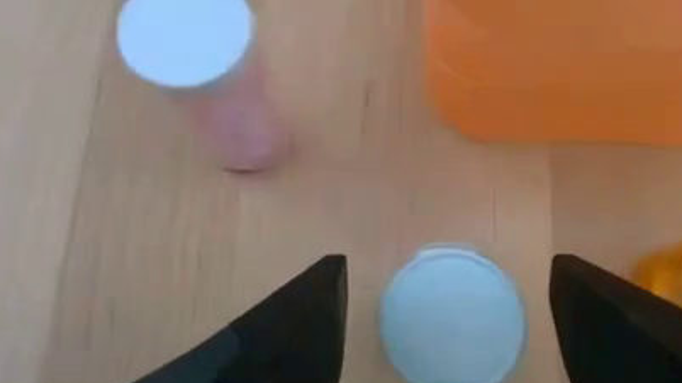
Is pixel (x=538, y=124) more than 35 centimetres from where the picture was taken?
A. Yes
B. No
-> B
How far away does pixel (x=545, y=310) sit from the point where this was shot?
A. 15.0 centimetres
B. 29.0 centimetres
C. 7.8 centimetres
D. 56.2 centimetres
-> A
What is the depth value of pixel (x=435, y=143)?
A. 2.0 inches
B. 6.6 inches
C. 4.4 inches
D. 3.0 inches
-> B
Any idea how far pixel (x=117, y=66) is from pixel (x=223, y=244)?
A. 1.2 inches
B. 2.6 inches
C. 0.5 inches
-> B
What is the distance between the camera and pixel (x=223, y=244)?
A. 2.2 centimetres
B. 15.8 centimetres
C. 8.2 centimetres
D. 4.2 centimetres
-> B
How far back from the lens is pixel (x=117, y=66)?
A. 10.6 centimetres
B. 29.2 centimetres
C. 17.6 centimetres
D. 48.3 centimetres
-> C
